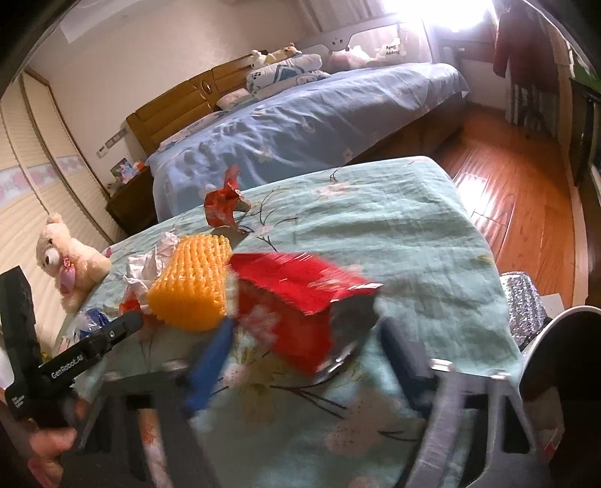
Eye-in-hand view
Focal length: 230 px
Estimate the camera's range to the spot at pixel [272, 406].
=> 0.114 m.
How far away from the viewer does the torn red wrapper at [293, 300] sit?
=> 0.095 m.
So how far away from us is the spot at pixel [312, 235] in this picture?
=> 0.203 m.
In this picture, how far from the camera is the spot at pixel [468, 205]?
=> 0.779 m.
Find the depth of the spot at pixel [337, 446].
=> 0.088 m.
